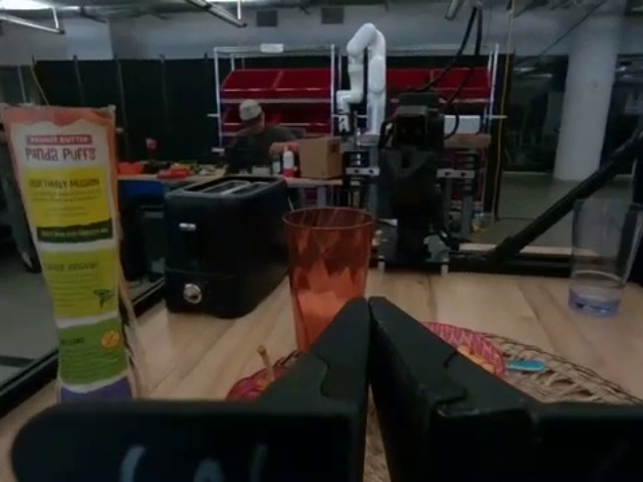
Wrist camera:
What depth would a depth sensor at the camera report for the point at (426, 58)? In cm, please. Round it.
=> Around 469 cm.
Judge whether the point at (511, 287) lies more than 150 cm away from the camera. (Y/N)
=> N.
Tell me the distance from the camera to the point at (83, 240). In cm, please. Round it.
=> Around 26 cm.
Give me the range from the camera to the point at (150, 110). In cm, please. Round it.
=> Around 462 cm.
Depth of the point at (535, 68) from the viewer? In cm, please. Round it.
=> Around 464 cm.
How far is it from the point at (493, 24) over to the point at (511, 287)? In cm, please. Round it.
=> Around 485 cm.
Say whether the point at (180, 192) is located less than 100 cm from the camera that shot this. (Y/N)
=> Y.
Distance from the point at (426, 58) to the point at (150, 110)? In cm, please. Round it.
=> Around 301 cm.
